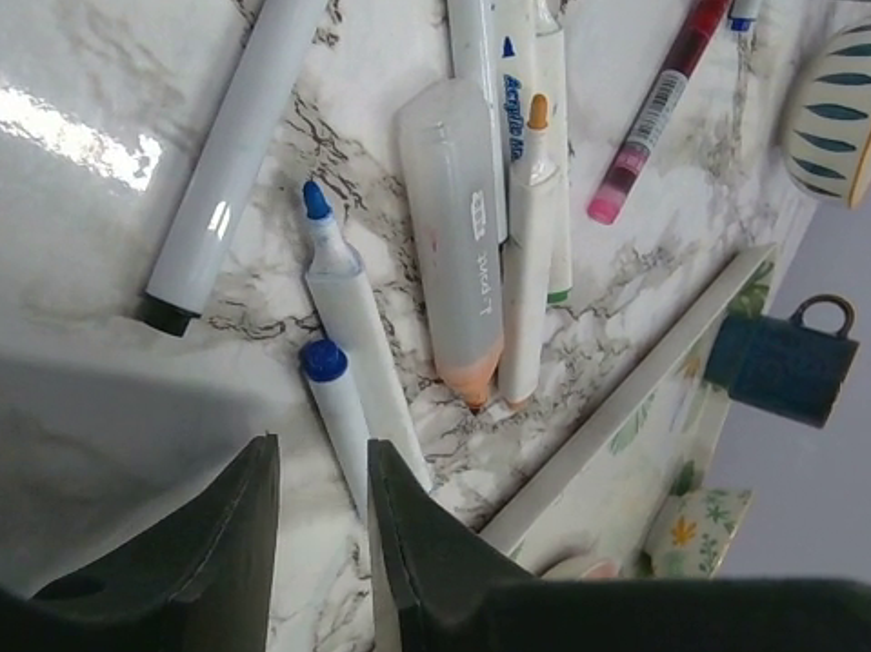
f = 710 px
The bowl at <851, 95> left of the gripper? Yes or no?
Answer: No.
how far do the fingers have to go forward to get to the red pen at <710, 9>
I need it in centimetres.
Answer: 17.9 cm more.
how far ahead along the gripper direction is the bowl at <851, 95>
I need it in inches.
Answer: Approximately 10.9 in.
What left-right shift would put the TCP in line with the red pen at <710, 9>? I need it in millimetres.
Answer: 134 mm to the right, roughly.
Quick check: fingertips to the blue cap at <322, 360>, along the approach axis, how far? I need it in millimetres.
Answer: Roughly 19 mm.
